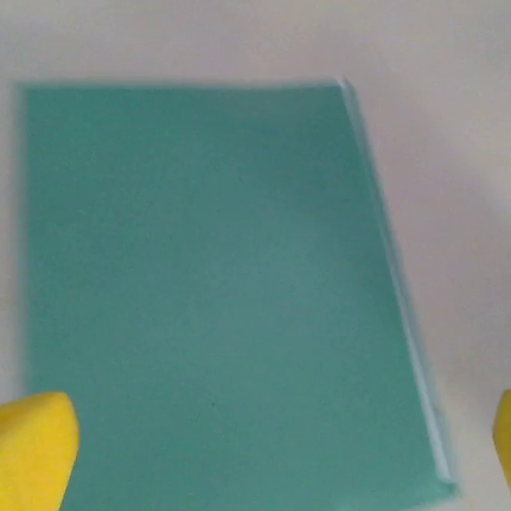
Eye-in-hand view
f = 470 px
Measured from the fingertips, the teal folder is 0.209 m away.
